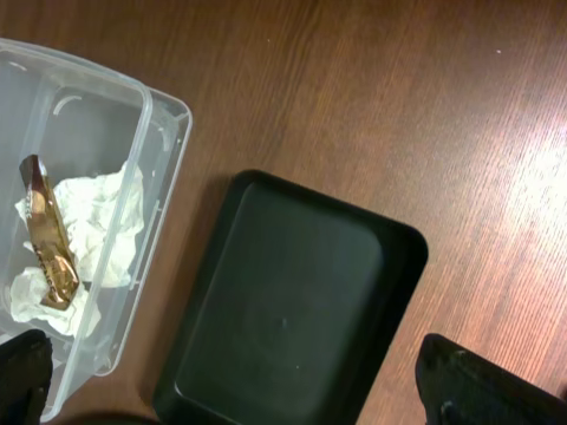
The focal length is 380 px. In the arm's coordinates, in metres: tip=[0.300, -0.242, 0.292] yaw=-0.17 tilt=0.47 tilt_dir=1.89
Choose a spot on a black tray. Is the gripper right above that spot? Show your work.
Black tray: at (312, 266)
Spot straight below the gripper: (302, 242)
Error right in the image ≈ 0.010 m
Error up in the image ≈ -0.023 m
Image right, in the arm's axes = (cos(yaw), sin(yaw)) = (cos(-0.17), sin(-0.17)) = (0.986, -0.169)
Image up, in the arm's axes = (-sin(yaw), cos(yaw)) = (0.169, 0.986)
Move = error right · image right + error up · image up = 0.010 · (0.986, -0.169) + (-0.023) · (0.169, 0.986) = (0.006, -0.024) m
Target = tip + move = (0.300, -0.242) + (0.006, -0.024) = (0.306, -0.266) m
Distance to move = √(0.006² + (-0.024)²) = 0.025 m
Lined up (within 0.02 m)? 0.025 ≥ 0.02, so no
